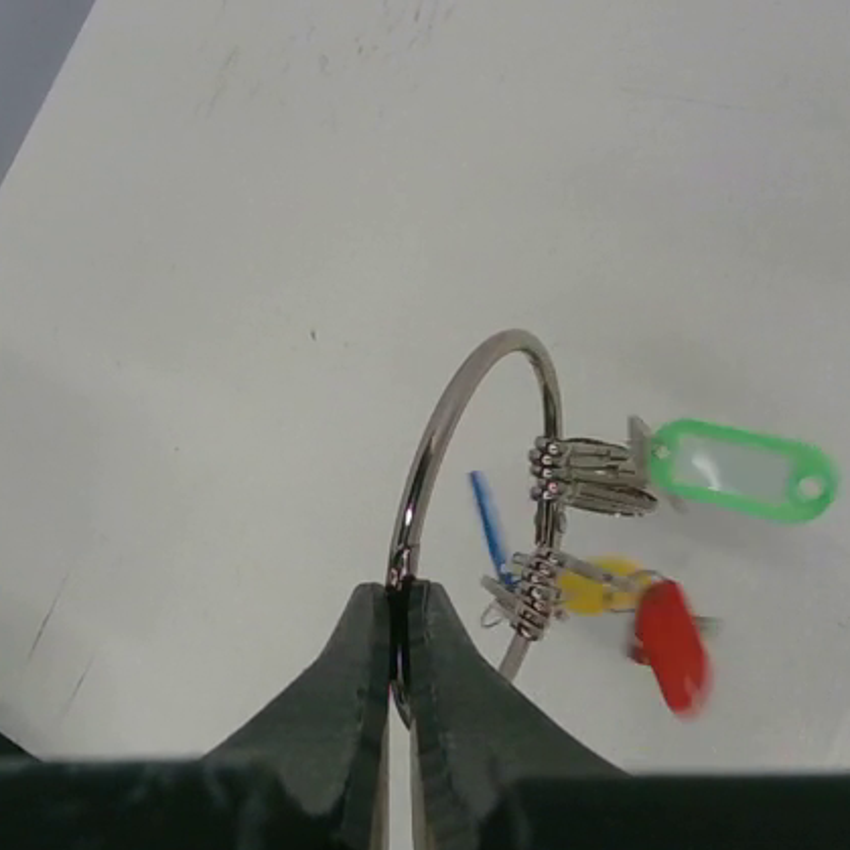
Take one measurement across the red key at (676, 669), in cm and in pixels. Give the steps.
Actual size ≈ 5.5 cm
Edge pixels: (648, 589), (692, 715)
Size in pixels = √((692 − 648)² + (715 − 589)²) = 133 px
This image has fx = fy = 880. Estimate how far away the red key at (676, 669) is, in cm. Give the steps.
Depth = focal length × actual size / size in pixels = 880 × 5.5 / 133 = 36.4 cm
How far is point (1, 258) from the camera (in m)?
0.59
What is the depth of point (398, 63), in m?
0.51
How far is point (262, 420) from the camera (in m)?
0.48
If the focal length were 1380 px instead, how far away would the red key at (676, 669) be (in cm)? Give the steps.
Depth = focal length × actual size / size in pixels = 1380 × 5.5 / 133 = 57.1 cm
